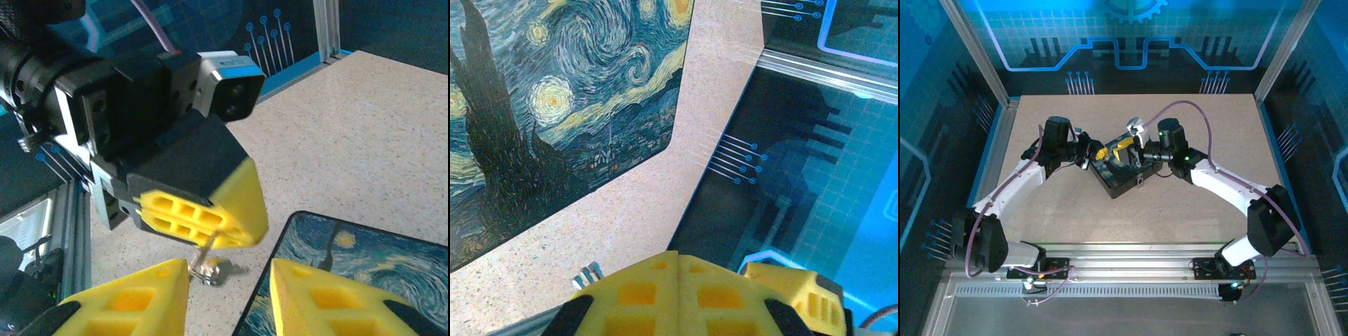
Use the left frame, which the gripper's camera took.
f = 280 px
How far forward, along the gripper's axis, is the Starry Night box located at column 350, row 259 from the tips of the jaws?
approx. 4.4 inches
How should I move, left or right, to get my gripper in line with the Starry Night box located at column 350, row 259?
right
